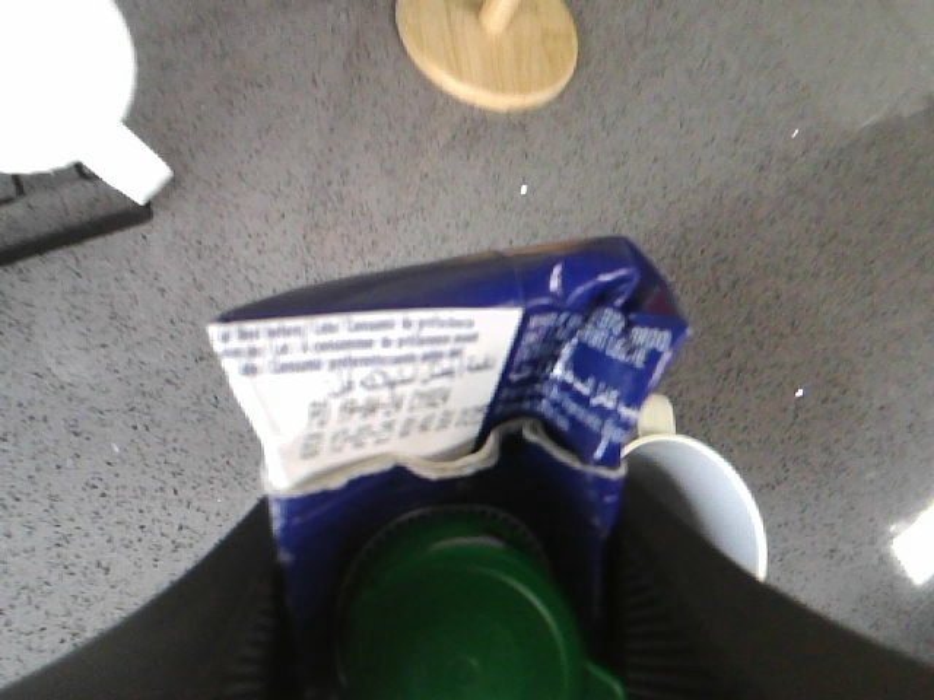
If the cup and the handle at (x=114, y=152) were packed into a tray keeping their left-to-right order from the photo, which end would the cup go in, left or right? Right
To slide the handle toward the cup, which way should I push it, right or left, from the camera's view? Right
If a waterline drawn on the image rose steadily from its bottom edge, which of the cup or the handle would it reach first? The cup
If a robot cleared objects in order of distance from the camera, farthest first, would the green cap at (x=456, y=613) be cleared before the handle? No
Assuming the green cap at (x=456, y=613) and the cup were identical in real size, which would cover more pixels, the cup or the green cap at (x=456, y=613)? The green cap
